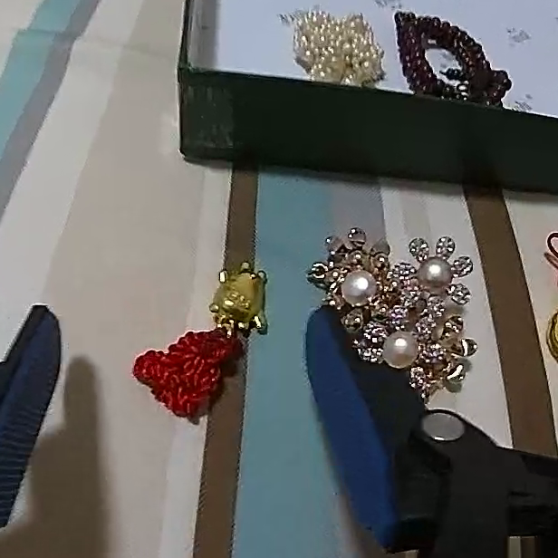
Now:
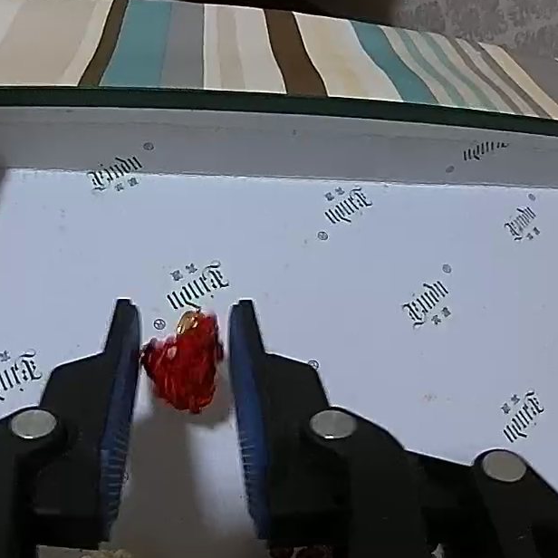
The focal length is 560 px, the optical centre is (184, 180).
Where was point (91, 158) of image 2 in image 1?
out of view
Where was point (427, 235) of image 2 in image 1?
out of view
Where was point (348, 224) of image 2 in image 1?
out of view
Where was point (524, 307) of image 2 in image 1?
[514, 6]
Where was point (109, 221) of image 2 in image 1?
out of view
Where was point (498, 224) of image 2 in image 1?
out of view
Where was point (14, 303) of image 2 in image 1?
out of view
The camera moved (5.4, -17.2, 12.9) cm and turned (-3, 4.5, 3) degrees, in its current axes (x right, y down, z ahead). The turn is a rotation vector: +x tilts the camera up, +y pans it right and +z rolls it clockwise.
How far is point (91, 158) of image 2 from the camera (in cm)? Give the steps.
Same point in image 1: out of view, so can't triangulate
Depth by eye ≈ 18.1 cm
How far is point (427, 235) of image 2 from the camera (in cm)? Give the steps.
Same point in image 1: out of view, so can't triangulate
Depth by eye ≈ 17.7 cm
